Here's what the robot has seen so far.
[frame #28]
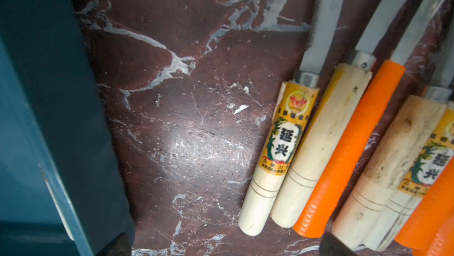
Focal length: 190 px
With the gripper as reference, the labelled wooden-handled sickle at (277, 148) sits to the right.
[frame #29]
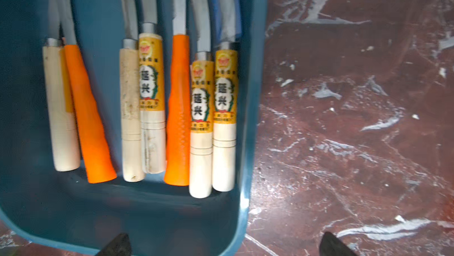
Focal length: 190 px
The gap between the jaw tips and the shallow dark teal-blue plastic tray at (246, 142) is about 6.1 cm.
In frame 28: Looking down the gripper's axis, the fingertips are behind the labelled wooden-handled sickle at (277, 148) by 5.7 cm.
